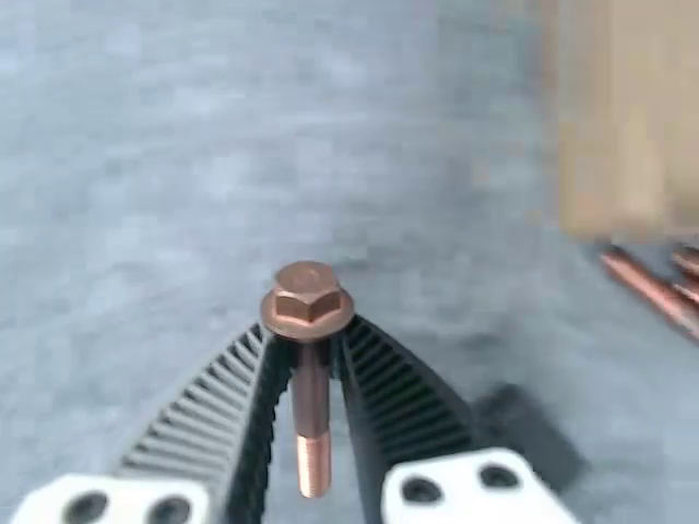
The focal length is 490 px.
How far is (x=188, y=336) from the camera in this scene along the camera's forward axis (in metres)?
0.169

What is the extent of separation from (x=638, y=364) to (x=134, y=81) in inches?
8.14

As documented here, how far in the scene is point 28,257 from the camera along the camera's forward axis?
0.558ft

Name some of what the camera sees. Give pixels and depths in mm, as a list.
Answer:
- bolt (311, 300): 104 mm

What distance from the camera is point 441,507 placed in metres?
0.069

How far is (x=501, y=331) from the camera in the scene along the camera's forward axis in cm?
17.4

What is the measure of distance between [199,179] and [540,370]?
13.8 cm

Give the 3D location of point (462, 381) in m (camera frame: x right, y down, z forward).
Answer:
(0.040, 0.040, 0.172)

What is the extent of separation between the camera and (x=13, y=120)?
176 millimetres

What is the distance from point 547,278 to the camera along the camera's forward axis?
177mm

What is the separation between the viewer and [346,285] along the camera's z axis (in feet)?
0.568

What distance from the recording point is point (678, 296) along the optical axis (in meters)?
0.175

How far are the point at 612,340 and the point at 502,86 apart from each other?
10.1 cm

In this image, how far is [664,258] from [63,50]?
0.232 metres

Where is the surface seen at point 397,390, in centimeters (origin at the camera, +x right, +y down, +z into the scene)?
(0.9, 2.4, 9.5)
